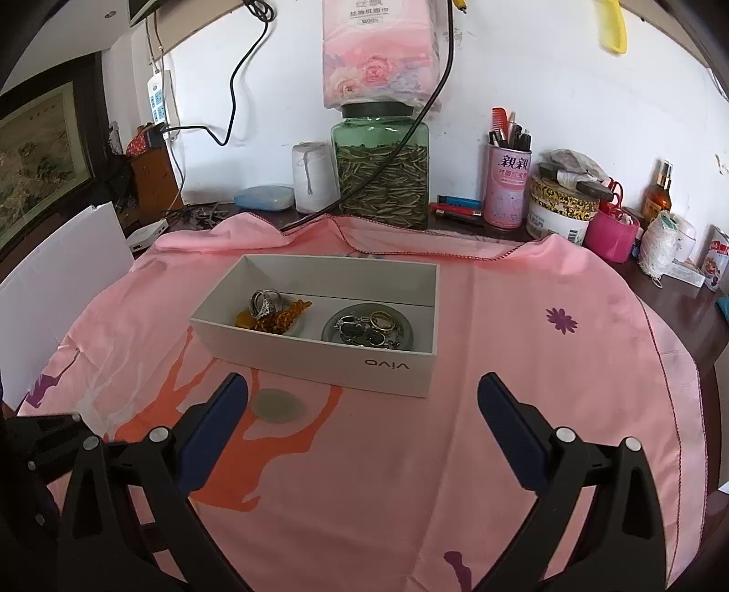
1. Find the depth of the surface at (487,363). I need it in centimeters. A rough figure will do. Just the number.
19
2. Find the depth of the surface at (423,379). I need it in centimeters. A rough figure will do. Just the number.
16
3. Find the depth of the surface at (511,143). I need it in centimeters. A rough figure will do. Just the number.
30
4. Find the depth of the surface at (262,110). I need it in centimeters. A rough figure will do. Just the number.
41
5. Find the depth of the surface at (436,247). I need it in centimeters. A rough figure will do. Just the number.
30
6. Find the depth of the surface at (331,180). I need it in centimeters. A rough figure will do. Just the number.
42
